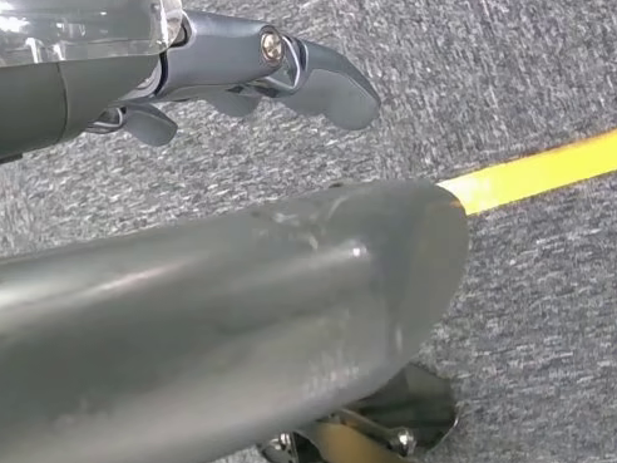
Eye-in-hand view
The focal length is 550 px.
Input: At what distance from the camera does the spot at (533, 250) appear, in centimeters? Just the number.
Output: 64.3
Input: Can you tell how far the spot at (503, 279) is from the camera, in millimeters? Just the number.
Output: 648
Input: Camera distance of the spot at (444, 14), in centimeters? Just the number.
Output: 66.6
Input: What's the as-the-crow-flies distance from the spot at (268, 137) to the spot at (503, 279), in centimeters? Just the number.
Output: 32.7
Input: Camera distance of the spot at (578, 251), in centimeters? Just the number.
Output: 63.4
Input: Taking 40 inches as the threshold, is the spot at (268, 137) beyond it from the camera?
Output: nope
